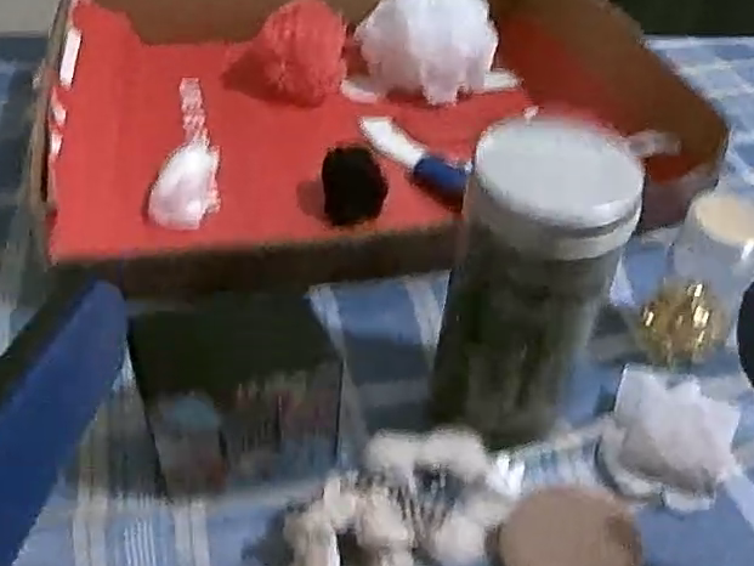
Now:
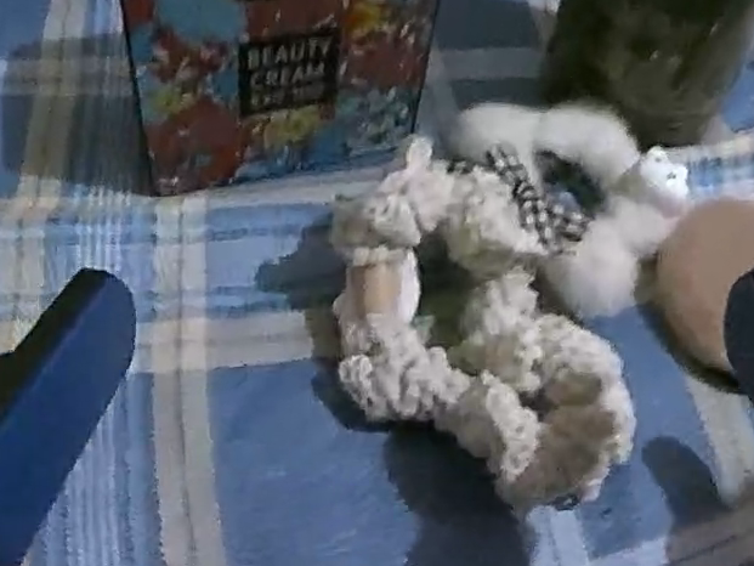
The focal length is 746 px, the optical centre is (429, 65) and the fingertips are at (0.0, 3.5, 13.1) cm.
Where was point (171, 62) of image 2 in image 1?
[176, 439]
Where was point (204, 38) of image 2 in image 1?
[195, 427]
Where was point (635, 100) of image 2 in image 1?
[489, 421]
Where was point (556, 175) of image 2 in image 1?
[430, 479]
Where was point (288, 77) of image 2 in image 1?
[249, 438]
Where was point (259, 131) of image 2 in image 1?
[234, 464]
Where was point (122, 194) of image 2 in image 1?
[148, 499]
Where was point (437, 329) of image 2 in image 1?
out of view
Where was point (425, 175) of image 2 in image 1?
[337, 497]
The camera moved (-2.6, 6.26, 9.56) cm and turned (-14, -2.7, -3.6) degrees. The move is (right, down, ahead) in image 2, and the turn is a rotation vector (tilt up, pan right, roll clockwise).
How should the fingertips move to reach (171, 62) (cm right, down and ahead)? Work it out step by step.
In image 1: (176, 439)
Lens distortion: too large to triangulate
Depth by eye ≈ 14.4 cm
Right of the camera ≈ -5.2 cm
Down from the camera ≈ -0.1 cm
Offset = (right, down, depth) - fingertips = (-5.2, -0.1, 14.4) - (0.0, 3.5, 13.1) = (-5.2, -3.6, 1.3) cm
If I closed now, would that point be between the fingertips? no
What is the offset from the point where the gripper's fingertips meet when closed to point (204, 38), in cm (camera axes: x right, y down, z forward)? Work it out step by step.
In image 1: (195, 427)
Lens distortion: too large to triangulate
Depth by eye ≈ 14.3 cm
Right of the camera = (x - centre x) · depth / focal length = (204 - 429) · 14.3 / 746 = -4.3 cm
Down from the camera = (y - centre y) · depth / focal length = (38 - 65) · 14.3 / 746 = -0.5 cm
Offset = (right, down, depth) - fingertips = (-4.3, -0.5, 14.3) - (0.0, 3.5, 13.1) = (-4.3, -4.0, 1.2) cm
If I closed now, would that point be between the fingertips? no
